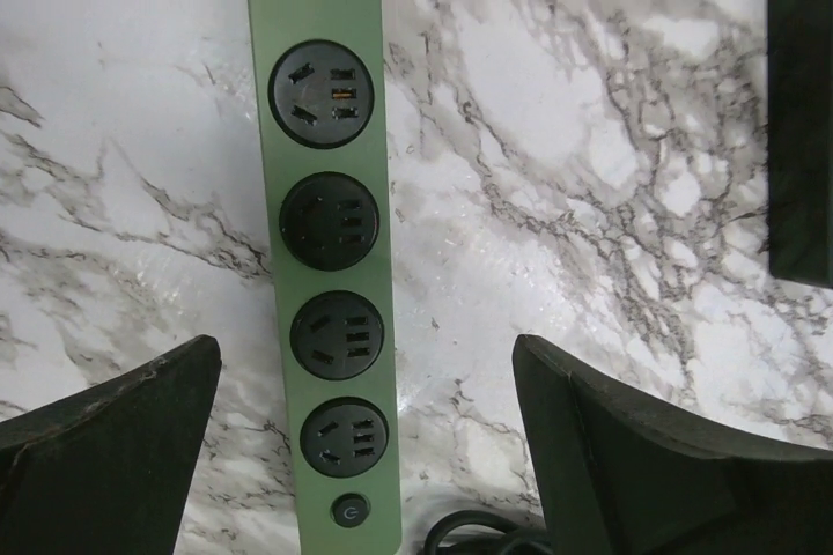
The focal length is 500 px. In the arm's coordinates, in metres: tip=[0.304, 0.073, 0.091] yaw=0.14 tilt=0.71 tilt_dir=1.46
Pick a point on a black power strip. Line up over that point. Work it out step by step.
Black power strip: at (823, 31)
Going straight down, the gripper lands at: (347, 310)
Gap right in the image: about 0.209 m
Gap up in the image: about 0.115 m
Image right, in the arm's axes = (cos(yaw), sin(yaw)) = (cos(0.14), sin(0.14)) = (0.990, 0.140)
Image up, in the arm's axes = (-sin(yaw), cos(yaw)) = (-0.140, 0.990)
Move = gap right * image right + gap up * image up = 0.209 * (0.990, 0.140) + 0.115 * (-0.140, 0.990) = (0.191, 0.143) m
New position = tip + move = (0.304, 0.073) + (0.191, 0.143) = (0.495, 0.216) m
Distance to move = sqrt(0.191^2 + 0.143^2) = 0.239 m
Lined up already (within 0.02 m)? 0.239 >= 0.02, so no
